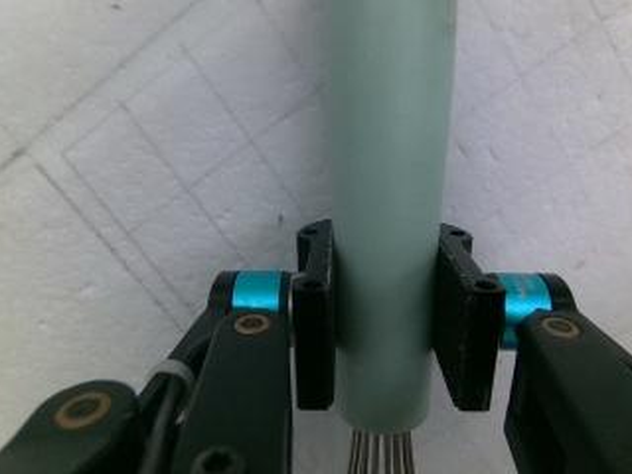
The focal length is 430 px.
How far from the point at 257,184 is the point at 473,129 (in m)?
0.052

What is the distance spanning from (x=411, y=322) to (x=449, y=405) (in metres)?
0.049

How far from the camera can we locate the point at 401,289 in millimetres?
76

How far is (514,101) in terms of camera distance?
0.094 m

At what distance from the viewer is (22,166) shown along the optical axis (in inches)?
4.17

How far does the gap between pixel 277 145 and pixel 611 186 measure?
8.0 cm

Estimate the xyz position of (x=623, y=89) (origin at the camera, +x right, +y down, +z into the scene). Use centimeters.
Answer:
(6.9, -3.3, 9.2)

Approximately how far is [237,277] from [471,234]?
0.058 metres

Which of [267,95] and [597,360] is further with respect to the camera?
[267,95]

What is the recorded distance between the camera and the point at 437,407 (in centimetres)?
11.5

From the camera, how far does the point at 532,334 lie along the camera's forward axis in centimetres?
6.4

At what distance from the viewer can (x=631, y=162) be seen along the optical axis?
9.6 cm

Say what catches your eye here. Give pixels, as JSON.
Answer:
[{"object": "wires", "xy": [382, 455]}]

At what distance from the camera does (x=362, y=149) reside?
0.224 feet

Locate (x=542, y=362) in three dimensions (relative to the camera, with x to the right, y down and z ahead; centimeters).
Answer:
(3.2, 1.8, 5.9)

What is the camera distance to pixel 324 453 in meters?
0.122

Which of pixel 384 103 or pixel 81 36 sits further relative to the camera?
pixel 81 36
